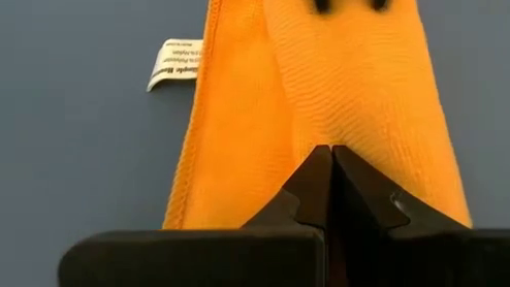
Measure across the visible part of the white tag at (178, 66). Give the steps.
Actual size ≈ 2.1 cm
Edges: (155, 62), (198, 70)
Size in the image = √((198 − 155)² + (70 − 62)²) = 44 px
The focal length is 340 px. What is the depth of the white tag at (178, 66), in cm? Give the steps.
Depth = focal length × actual size ÷ size in the image = 340 × 2.1 ÷ 44 = 16.2 cm
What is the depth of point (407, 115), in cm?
11.0
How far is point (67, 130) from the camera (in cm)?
13.8
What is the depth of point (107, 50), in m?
0.161
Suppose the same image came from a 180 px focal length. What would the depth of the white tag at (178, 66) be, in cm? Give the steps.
Depth = focal length × actual size ÷ size in the image = 180 × 2.1 ÷ 44 = 8.6 cm
